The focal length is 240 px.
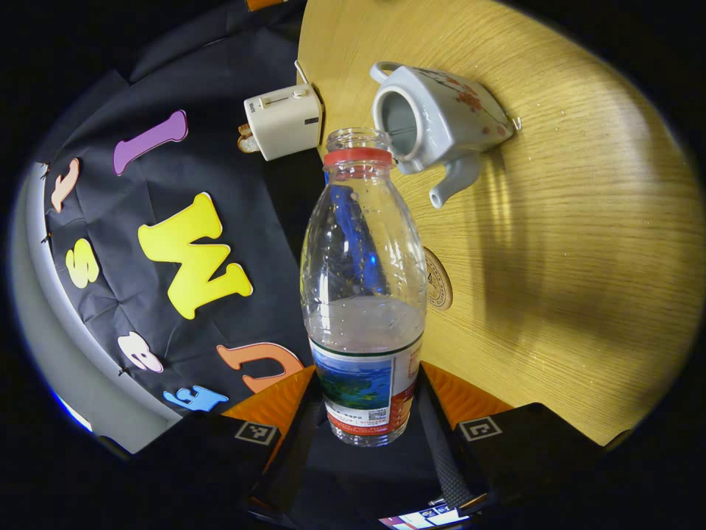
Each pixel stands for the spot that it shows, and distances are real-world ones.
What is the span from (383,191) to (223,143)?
65.1 cm

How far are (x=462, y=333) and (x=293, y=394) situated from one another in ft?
0.835

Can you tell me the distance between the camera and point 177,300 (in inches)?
21.74

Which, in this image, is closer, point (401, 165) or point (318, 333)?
point (318, 333)

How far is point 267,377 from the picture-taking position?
2.163ft

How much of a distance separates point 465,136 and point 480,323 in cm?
22.3

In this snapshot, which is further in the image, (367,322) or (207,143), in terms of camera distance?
(207,143)

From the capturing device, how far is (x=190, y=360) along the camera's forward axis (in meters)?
0.614

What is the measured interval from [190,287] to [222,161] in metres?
0.400

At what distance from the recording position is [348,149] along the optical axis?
9.3 centimetres

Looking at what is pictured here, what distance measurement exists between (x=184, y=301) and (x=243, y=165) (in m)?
0.460

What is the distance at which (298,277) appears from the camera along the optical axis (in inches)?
23.50

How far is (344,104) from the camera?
290 millimetres

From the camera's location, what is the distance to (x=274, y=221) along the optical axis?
0.560 metres

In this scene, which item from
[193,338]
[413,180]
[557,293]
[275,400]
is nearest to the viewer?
[275,400]

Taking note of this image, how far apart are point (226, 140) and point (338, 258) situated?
0.667 metres

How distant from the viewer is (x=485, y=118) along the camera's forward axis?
0.086 m

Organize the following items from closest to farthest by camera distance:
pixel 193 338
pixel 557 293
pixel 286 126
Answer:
pixel 557 293 < pixel 286 126 < pixel 193 338

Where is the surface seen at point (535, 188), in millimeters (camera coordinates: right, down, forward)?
(113, -56, 108)

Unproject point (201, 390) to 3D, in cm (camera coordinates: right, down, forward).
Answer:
(-60.6, 54.5, 65.2)

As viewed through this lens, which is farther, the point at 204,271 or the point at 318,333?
the point at 204,271

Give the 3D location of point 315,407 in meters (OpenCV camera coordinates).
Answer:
(-0.022, 0.087, 0.105)

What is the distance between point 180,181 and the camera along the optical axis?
489mm
